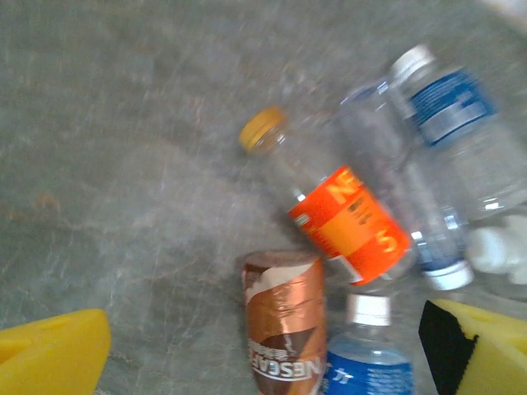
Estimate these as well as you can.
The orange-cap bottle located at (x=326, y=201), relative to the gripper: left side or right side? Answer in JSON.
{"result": "right"}
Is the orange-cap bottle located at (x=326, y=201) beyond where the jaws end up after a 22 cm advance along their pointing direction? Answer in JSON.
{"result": false}
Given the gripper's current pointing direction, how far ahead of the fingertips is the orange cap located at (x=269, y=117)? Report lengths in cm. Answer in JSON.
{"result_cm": 18.1}
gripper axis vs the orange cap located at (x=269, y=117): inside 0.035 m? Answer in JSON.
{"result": true}
